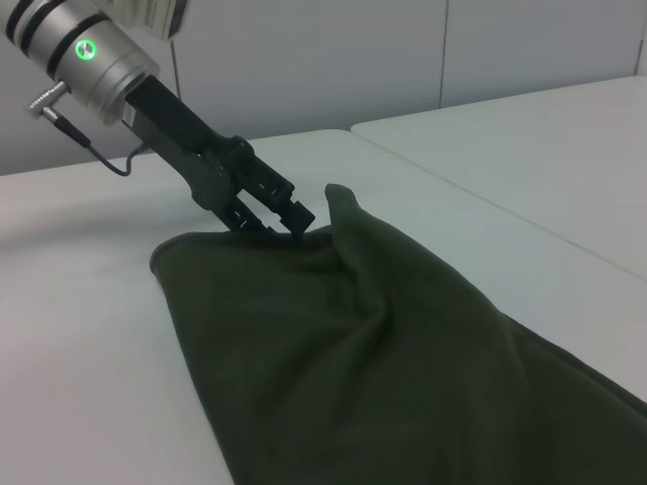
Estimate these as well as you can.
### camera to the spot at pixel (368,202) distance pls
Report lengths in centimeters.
60.7

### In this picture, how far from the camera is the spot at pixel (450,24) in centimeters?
89.8

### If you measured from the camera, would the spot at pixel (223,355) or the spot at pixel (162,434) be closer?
spot at pixel (162,434)

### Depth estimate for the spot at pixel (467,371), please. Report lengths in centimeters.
36.5

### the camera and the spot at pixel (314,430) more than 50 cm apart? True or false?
False.

